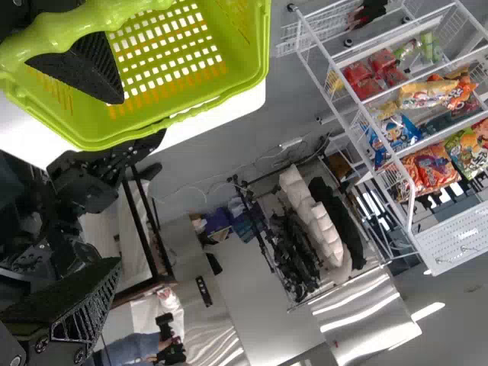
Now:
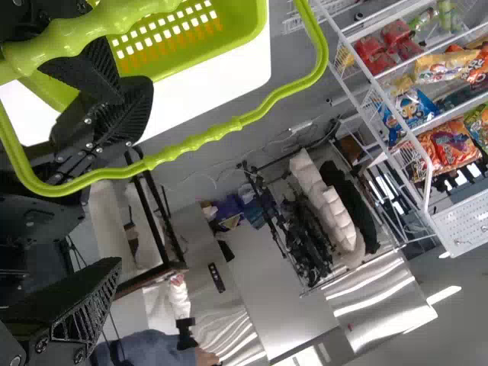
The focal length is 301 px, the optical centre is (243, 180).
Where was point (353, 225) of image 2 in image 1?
[340, 241]
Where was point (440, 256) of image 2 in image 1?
[424, 273]
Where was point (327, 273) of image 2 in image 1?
[314, 288]
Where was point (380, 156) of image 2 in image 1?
[367, 175]
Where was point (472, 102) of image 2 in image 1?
[452, 129]
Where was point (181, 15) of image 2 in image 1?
[189, 58]
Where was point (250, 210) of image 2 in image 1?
[239, 223]
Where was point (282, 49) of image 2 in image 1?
[275, 70]
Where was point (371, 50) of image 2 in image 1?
[359, 76]
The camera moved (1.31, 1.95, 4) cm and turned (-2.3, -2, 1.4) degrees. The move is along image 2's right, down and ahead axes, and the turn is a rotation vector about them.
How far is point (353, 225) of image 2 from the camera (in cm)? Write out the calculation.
In image 1: (340, 241)
Lens distortion: small
With the camera's turn undone = (340, 241) rotated by (2.3, 2, -1.4) degrees = (352, 227)
Parallax in y = 227 - 225 = 2 px, too small to triangulate
Estimated depth ≈ 303.5 cm
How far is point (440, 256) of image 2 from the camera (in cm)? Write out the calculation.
In image 1: (424, 273)
Lens distortion: small
With the camera's turn undone = (424, 273) rotated by (2.3, 2, -1.4) degrees = (439, 257)
Parallax in x = 439 - 440 = -1 px, too small to triangulate
Estimated depth ≈ 685.9 cm
